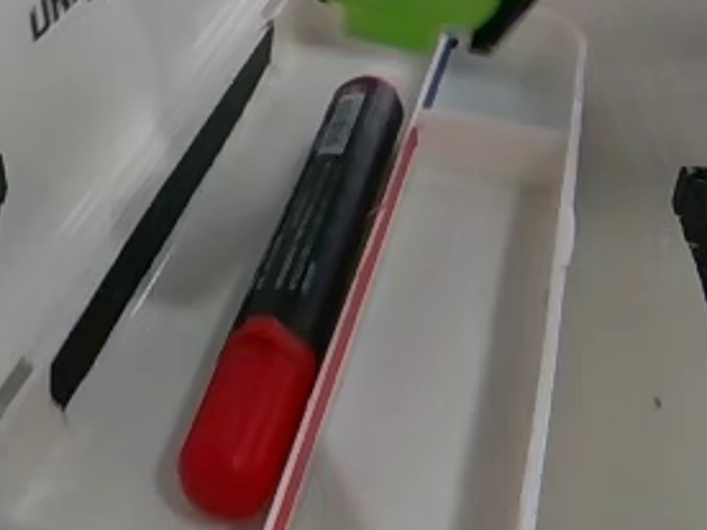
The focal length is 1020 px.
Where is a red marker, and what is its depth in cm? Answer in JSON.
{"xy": [254, 405], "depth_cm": 17.4}
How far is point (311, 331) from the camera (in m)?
0.189
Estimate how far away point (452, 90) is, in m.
0.274
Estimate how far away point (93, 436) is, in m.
0.181
